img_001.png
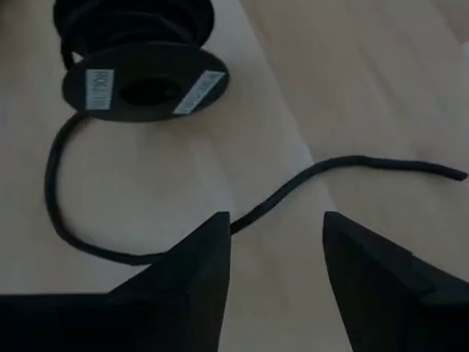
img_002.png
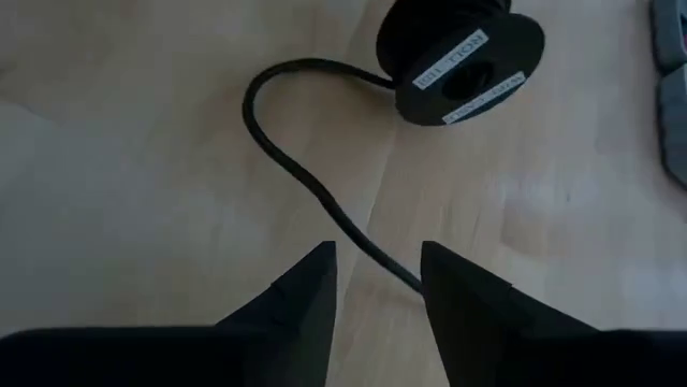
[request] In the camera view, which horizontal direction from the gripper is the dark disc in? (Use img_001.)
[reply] left
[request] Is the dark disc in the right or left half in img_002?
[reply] right
